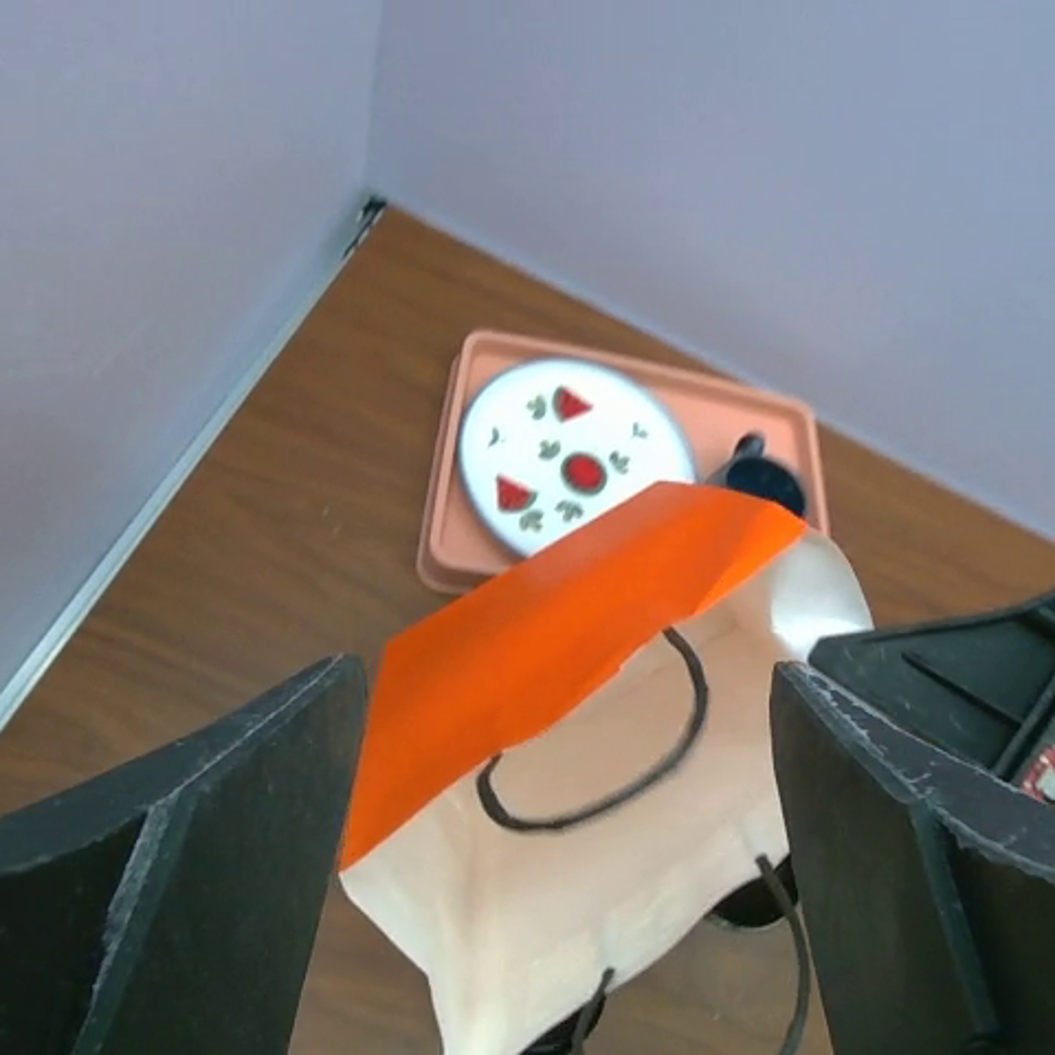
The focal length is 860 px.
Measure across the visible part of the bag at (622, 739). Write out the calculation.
Physical size ≈ 22.4 cm
Edge pixels: (359, 905), (860, 590)
Size in pixels = √((860 - 359)² + (905 - 590)²) = 592 px
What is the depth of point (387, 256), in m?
0.788
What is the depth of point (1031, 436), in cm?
80.5
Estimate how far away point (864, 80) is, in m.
0.599
